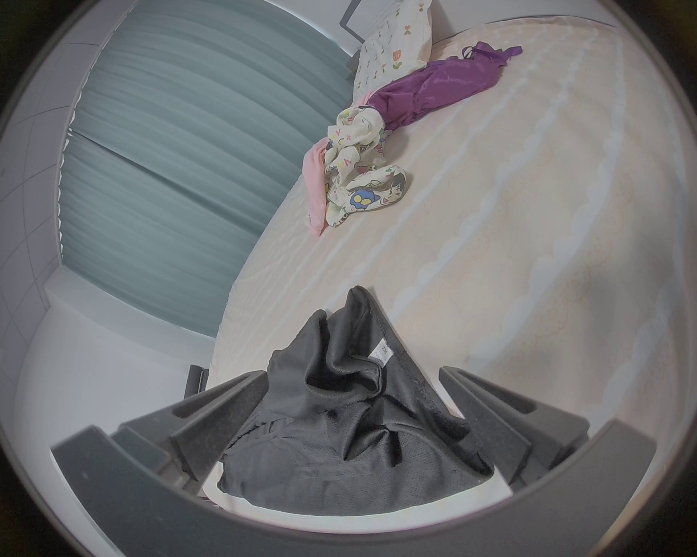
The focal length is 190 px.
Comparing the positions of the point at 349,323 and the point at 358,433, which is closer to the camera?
the point at 358,433

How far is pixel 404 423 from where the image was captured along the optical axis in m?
0.098

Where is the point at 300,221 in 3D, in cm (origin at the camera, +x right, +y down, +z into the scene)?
(-13.9, -16.7, 52.8)

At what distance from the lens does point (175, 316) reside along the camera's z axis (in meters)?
1.762

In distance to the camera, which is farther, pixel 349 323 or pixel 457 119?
pixel 457 119

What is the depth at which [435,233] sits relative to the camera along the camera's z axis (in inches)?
6.39

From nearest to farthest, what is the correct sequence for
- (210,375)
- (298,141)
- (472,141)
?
(472,141) → (210,375) → (298,141)

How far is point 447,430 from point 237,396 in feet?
0.380

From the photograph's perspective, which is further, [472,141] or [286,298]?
[286,298]

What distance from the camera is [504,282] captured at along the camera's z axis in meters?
0.102

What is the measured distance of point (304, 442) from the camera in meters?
0.145

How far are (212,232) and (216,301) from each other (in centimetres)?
85.5

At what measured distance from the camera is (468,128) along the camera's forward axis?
172mm

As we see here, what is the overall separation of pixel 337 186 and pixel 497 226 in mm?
245

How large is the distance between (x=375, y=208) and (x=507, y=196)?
0.551 feet

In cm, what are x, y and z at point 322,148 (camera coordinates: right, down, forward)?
(-4.4, -22.6, 28.7)

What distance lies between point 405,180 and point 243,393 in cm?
25.0

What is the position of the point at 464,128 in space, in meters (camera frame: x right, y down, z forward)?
(0.151, -0.195, 0.178)

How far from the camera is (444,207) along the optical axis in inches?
6.46

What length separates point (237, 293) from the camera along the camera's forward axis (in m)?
1.015

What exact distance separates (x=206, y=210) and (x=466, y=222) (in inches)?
71.17

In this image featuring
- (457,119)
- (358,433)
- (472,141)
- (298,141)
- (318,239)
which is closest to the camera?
(358,433)

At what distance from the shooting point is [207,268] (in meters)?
1.603
